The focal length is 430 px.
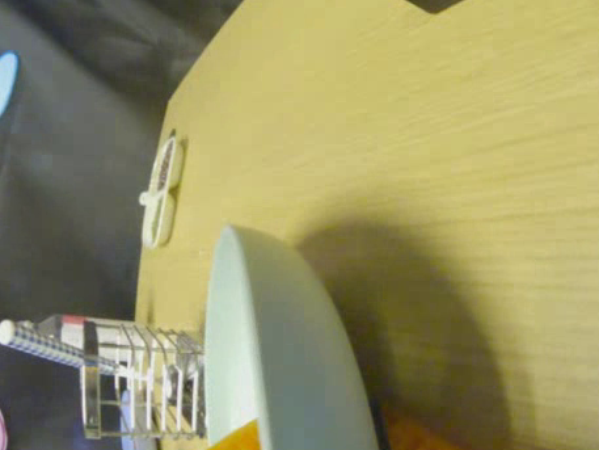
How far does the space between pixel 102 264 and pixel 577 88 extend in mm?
914

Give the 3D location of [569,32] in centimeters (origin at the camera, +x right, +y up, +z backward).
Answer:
(7.9, 6.8, -9.7)

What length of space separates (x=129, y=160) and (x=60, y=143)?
0.159 meters

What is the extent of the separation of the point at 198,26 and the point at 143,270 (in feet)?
2.100

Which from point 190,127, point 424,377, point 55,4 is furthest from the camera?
point 55,4

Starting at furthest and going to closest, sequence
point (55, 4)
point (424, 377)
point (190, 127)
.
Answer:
point (55, 4)
point (190, 127)
point (424, 377)

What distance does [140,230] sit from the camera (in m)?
0.882

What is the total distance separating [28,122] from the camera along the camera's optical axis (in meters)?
0.751

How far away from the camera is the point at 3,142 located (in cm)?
73.1

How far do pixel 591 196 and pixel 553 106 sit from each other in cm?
3.3

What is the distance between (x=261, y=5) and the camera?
406mm

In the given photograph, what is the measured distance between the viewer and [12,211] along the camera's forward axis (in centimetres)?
75.0

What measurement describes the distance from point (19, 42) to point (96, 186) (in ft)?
1.428

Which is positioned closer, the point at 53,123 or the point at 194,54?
the point at 53,123

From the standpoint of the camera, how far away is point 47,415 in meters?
0.761

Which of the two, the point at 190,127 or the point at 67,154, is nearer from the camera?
the point at 190,127

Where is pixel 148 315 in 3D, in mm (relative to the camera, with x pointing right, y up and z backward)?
(-251, -167, -663)

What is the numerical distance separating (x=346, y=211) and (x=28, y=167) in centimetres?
83.0

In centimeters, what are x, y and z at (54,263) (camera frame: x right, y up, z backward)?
(-51.8, -8.4, -79.7)

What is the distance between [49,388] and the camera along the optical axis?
0.771m

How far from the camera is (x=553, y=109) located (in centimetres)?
10.4

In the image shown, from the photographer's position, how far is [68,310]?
0.813 meters
